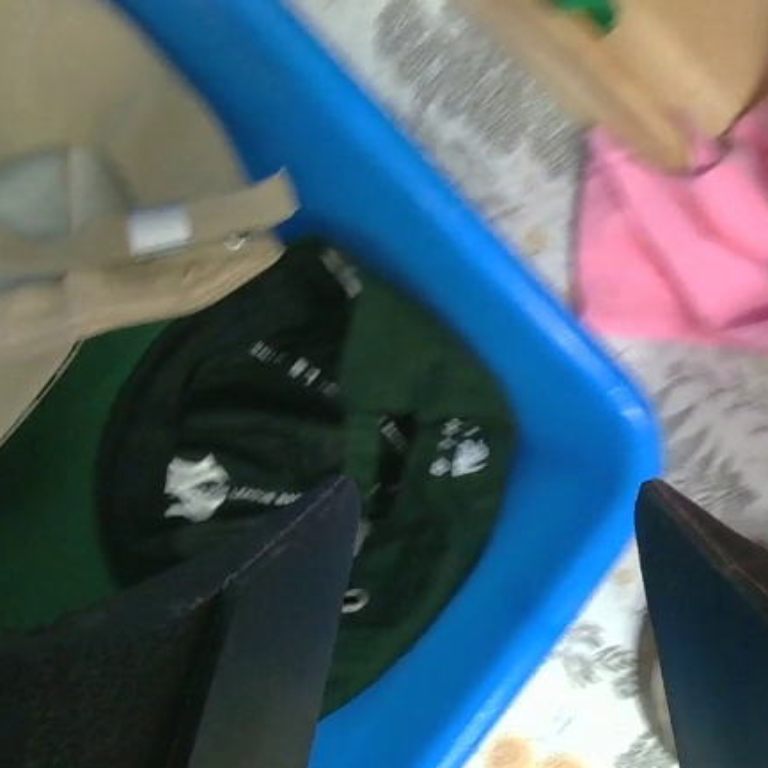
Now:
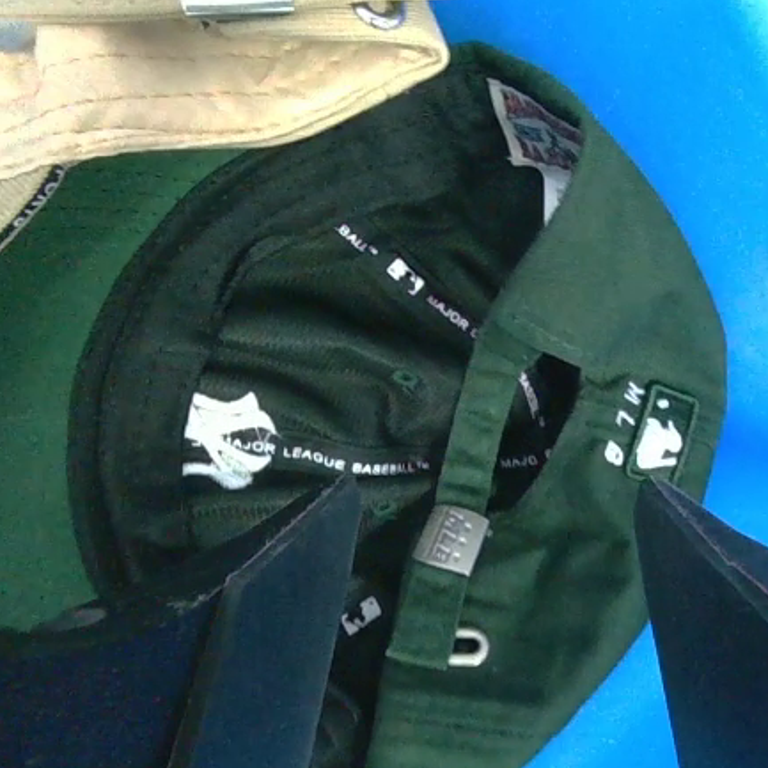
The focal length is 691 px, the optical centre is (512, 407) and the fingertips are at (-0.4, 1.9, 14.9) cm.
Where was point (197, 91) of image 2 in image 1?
[148, 292]
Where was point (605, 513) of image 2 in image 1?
[434, 506]
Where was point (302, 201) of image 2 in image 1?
[225, 334]
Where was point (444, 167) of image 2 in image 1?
[307, 303]
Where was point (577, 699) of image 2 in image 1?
[418, 622]
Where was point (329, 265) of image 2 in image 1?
[249, 370]
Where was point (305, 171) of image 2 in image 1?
[222, 318]
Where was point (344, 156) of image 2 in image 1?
[244, 307]
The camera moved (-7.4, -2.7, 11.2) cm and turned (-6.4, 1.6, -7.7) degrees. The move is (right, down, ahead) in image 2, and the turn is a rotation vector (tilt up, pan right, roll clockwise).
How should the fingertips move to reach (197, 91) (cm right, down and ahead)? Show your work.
Same point in image 1: (148, 292)
Lens distortion: small
With the camera's turn undone = (148, 292) rotated by (6.4, -1.6, 7.7) degrees = (137, 157)
Shift in y = 157 − 91 = 66 px
Pixels from centre = 157 − 407 = -250 px
Depth = (focal length × move down − pixels from centre × move ahead) ÷ shift = (691 × (-2.7) − (-250) × 11.2) ÷ 66 = (-1865.7 − (-2800)) ÷ 66 = 934.3 ÷ 66 = 14.2 cm
Right of the camera = (x − centre x) × depth ÷ focal length = (197 − 512) × 14.2 ÷ 691 = -6.5 cm
Down from the camera = (y − centre y) × depth ÷ focal length = (91 − 407) × 14.2 ÷ 691 = -6.5 cm
Offset = (right, down, depth) − fingertips = (-6.5, -6.5, 14.2) − (-0.4, 1.9, 14.9) = (-6.1, -8.4, -0.7) cm
Between the fingers? no
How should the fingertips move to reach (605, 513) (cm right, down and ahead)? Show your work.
Same point in image 1: (434, 506)
Lens distortion: small
With the camera's turn undone = (434, 506) rotated by (6.4, -1.6, 7.7) degrees = (408, 416)
Shift in x = 408 − 605 = -197 px
Pixels from centre = 408 − 512 = -104 px
Depth = (focal length × move right − pixels from centre × move ahead) ÷ shift = (691 × (-7.4) − (-104) × 11.2) ÷ (-197) = (-5113.4 − (-1164.8)) ÷ (-197) = -3948.6 ÷ (-197) = 20.0 cm
Right of the camera = (x − centre x) × depth ÷ focal length = (605 − 512) × 20.0 ÷ 691 = 2.7 cm
Down from the camera = (y − centre y) × depth ÷ focal length = (513 − 407) × 20.0 ÷ 691 = 3.1 cm
Offset = (right, down, depth) − fingertips = (2.7, 3.1, 20.0) − (-0.4, 1.9, 14.9) = (3.1, 1.2, 5.1) cm
Between the fingers? no
